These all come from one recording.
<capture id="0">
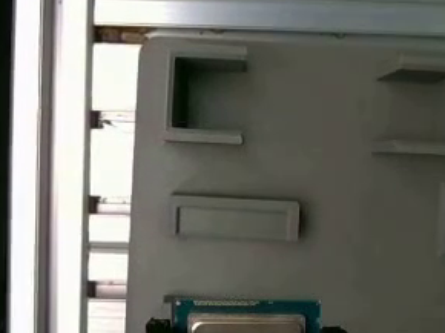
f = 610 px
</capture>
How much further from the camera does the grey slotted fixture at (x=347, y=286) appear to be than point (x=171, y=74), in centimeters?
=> 4.2
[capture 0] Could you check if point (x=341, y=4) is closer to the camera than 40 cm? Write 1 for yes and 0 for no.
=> 1
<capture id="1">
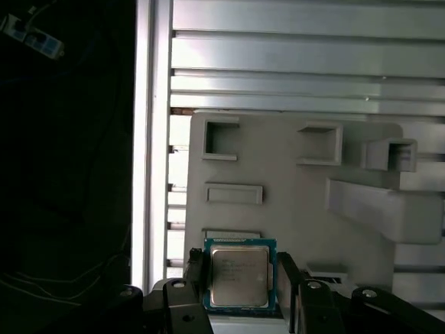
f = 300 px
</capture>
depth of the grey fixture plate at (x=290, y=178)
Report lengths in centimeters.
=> 30.7
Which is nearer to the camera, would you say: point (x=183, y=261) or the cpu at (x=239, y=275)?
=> cpu at (x=239, y=275)
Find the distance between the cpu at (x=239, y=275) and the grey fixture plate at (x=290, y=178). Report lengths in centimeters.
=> 17.0
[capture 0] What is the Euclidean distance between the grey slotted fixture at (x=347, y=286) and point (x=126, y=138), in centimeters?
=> 12.3
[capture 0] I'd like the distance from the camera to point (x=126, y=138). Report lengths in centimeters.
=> 28.5
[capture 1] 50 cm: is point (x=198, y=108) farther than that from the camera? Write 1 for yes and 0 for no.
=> 0
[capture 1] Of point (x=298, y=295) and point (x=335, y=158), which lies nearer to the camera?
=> point (x=298, y=295)
